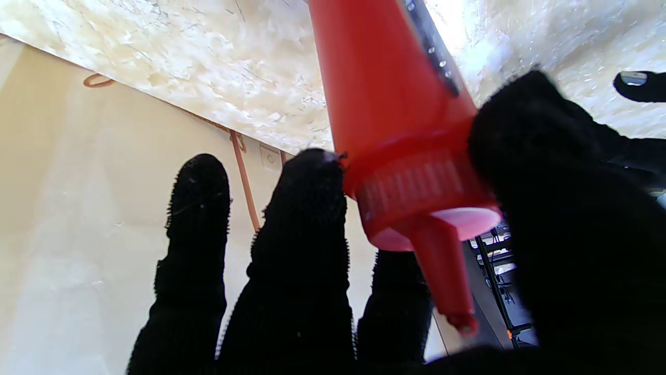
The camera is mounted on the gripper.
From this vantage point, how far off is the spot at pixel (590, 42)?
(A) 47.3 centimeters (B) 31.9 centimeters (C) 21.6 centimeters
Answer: (B) 31.9 centimeters
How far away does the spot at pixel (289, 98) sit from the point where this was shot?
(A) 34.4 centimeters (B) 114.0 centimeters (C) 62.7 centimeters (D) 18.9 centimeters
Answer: (A) 34.4 centimeters
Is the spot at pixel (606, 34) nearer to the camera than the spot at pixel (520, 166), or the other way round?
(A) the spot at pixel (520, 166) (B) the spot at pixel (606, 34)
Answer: (A) the spot at pixel (520, 166)
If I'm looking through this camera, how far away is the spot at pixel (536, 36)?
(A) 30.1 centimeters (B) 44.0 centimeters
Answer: (A) 30.1 centimeters
